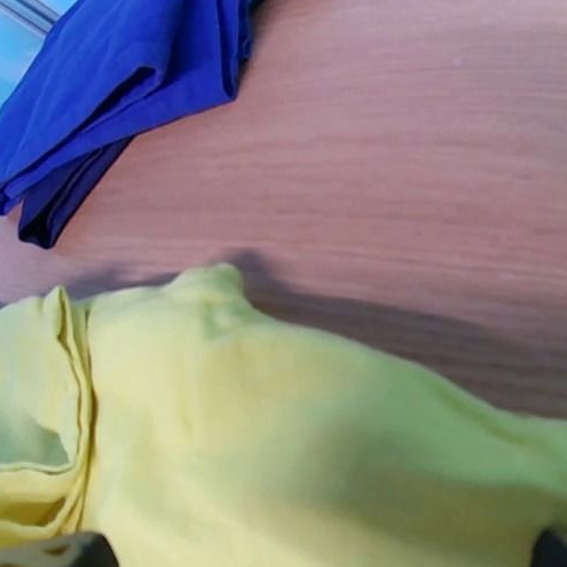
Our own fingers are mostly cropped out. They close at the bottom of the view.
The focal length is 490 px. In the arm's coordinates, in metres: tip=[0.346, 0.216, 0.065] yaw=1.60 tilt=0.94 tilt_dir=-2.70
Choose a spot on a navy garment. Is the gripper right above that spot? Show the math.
Navy garment: at (149, 50)
Where the gripper would land: (396, 548)
Gap right in the picture ≈ -0.103 m
Gap up in the picture ≈ 0.226 m
Picture right, in the arm's axes = (cos(yaw), sin(yaw)) = (cos(1.60), sin(1.60)) = (-0.029, 1.000)
Picture up, in the arm's axes = (-sin(yaw), cos(yaw)) = (-1.000, -0.029)
Move = gap right × picture right + gap up × picture up = -0.103 × (-0.029, 1.000) + 0.226 × (-1.000, -0.029) = (-0.223, -0.110) m
Target = tip + move = (0.346, 0.216) + (-0.223, -0.110) = (0.123, 0.106) m
Distance to move = √((-0.223)² + (-0.110)²) = 0.249 m
Lined up (within 0.02 m)? 0.249 ≥ 0.02, so no
